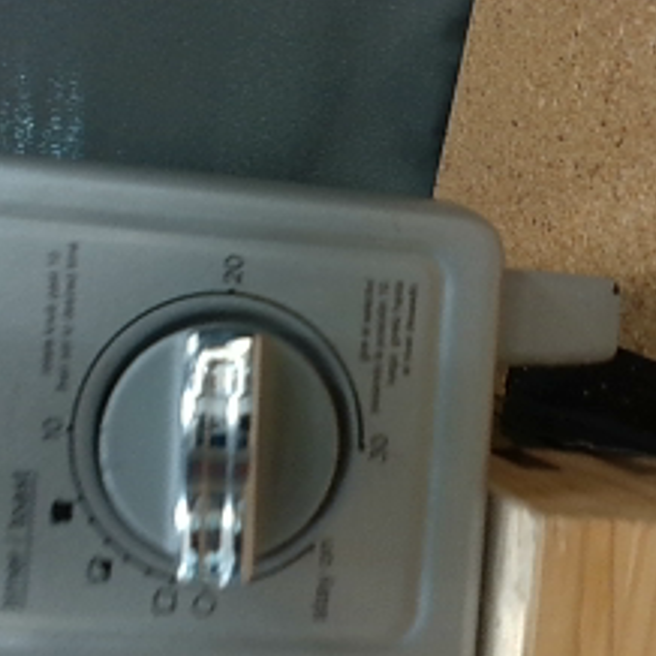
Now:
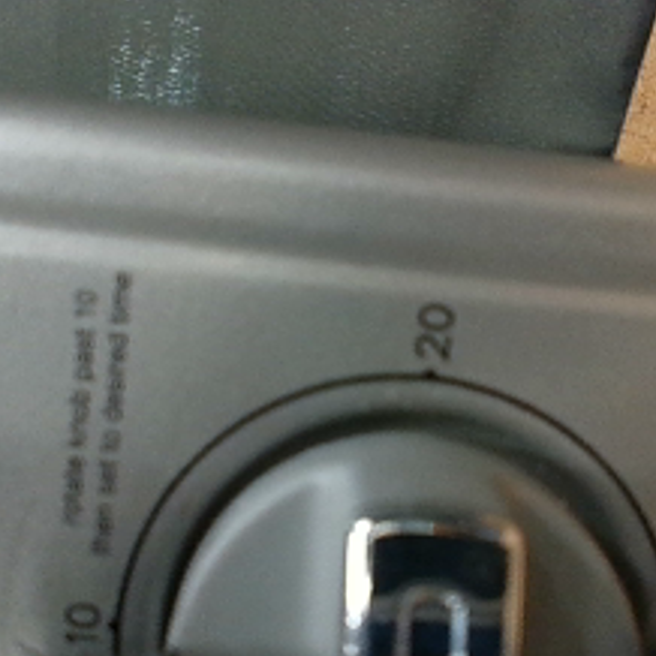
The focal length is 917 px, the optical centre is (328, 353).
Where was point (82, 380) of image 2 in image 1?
[52, 298]
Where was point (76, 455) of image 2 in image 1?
[49, 338]
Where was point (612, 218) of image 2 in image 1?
[318, 213]
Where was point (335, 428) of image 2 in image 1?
[185, 321]
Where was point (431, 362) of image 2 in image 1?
[232, 285]
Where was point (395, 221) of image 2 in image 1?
[211, 215]
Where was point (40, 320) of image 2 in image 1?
[29, 268]
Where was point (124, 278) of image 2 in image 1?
[74, 245]
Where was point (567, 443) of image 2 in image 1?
[302, 325]
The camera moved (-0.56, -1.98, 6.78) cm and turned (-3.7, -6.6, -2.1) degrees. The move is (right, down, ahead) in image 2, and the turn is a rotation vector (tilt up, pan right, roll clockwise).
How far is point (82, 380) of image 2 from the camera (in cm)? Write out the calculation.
In image 1: (52, 298)
Lens distortion: small
Without the rotation = (52, 298) rotated by (3.7, 6.6, 2.1) degrees = (166, 233)
Disparity in y = 233 − 380 = -147 px
Pixels from centre = 233 − 353 = -120 px
Depth = (focal length × move down − pixels from centre × move ahead) / disparity = (917 × (-1.98) − (-120) × 6.78) / (-147) = (-1815.66 − (-813.6)) / (-147) = -1002.06 / (-147) = 6.8 cm
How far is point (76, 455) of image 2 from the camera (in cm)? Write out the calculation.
In image 1: (49, 338)
Lens distortion: small
Without the rotation = (49, 338) rotated by (3.7, 6.6, 2.1) degrees = (162, 272)
Disparity in y = 272 − 455 = -183 px
Pixels from centre = 272 − 353 = -81 px
Depth = (focal length × move down − pixels from centre × move ahead) / disparity = (917 × (-1.98) − (-81) × 6.78) / (-183) = (-1815.66 − (-549.18)) / (-183) = -1266.48 / (-183) = 6.9 cm
